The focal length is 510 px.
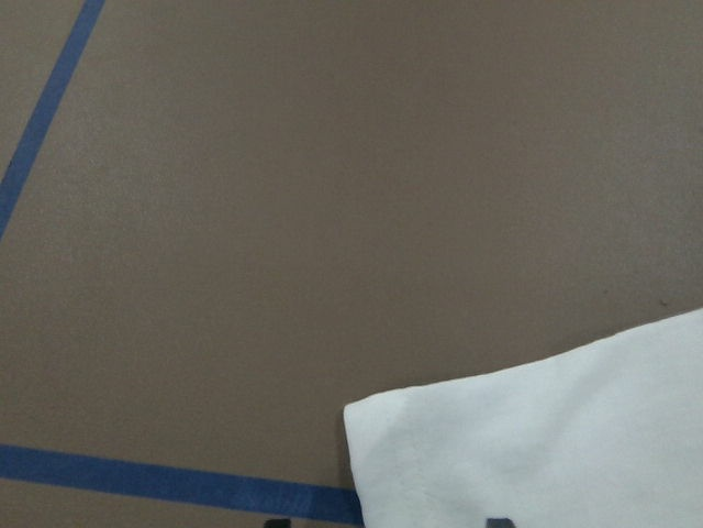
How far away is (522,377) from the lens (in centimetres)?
17.4

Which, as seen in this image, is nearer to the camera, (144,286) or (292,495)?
(292,495)

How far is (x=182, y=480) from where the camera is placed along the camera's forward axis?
16.3 cm

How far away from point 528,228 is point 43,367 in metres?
0.184

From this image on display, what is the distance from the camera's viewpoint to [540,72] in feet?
0.755

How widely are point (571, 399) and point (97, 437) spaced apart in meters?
0.158

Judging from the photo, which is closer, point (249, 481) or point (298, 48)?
point (249, 481)

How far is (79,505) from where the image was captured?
160 millimetres

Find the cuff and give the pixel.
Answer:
[441, 440]

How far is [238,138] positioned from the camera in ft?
0.711

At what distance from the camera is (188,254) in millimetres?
195

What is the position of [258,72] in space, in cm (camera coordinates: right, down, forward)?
(-4.2, -8.8, 23.1)

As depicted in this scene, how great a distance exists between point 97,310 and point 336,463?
102mm

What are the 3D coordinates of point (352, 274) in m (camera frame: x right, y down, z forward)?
(0.000, 0.003, 0.191)

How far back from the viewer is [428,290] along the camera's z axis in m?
0.188

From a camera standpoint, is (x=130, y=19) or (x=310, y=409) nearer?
(x=310, y=409)

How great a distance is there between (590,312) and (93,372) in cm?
17.7

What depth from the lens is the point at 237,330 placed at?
0.182 m
